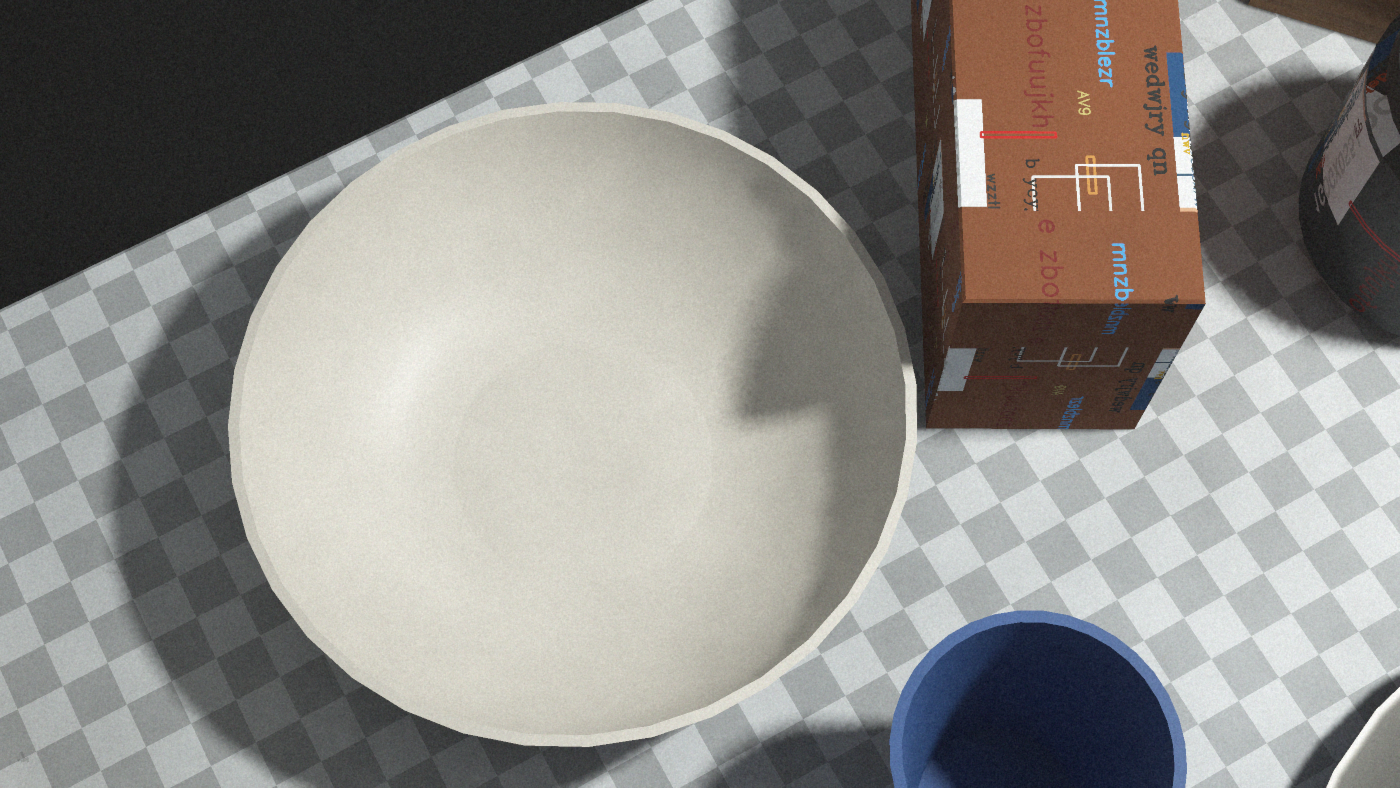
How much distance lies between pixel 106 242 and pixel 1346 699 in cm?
126.2

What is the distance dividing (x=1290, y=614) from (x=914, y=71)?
0.665 ft

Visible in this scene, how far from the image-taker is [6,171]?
5.411 ft

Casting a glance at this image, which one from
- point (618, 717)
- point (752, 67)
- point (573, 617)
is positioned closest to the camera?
point (618, 717)

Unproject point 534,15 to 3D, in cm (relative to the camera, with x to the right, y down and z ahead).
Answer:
(-13.9, -31.8, 170.0)

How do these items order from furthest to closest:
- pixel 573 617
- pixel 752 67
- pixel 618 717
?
pixel 752 67
pixel 573 617
pixel 618 717

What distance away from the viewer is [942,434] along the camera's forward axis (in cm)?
59.9

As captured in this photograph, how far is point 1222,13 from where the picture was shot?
65.1 centimetres

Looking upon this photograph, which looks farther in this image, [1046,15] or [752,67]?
[752,67]

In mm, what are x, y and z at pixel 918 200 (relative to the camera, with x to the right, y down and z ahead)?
(68, -60, 625)

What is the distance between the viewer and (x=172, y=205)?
5.372 feet

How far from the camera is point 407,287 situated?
596 mm

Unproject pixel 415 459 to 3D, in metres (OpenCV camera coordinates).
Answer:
(-0.083, 0.019, 0.592)

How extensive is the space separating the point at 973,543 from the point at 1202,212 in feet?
0.430

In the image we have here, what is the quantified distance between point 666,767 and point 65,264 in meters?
1.185

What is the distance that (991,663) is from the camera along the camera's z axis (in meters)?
0.519

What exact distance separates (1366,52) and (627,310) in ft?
0.827

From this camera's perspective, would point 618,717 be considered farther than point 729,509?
No

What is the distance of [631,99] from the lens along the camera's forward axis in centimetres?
64.1

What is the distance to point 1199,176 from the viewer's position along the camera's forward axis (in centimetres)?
63.0

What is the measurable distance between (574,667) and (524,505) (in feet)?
0.176

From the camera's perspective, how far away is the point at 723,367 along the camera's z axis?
1.974 feet
